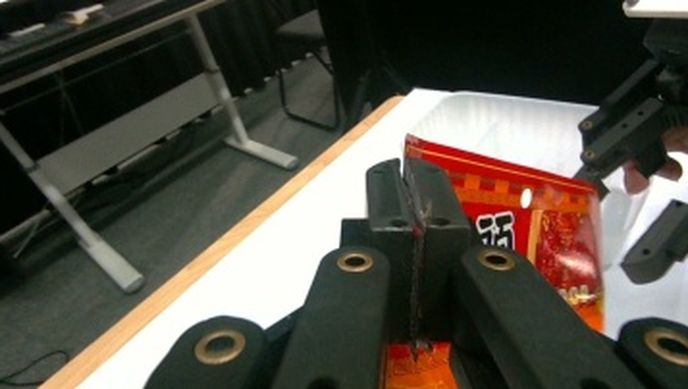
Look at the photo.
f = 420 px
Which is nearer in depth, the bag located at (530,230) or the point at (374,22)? The bag located at (530,230).
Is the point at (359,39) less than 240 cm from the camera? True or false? True.
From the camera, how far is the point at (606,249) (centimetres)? 36.1 cm.
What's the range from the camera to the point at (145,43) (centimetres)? 179.6 cm.
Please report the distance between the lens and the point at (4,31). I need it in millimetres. 1331 mm.
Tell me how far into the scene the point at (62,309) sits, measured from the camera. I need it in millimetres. 1474 mm.
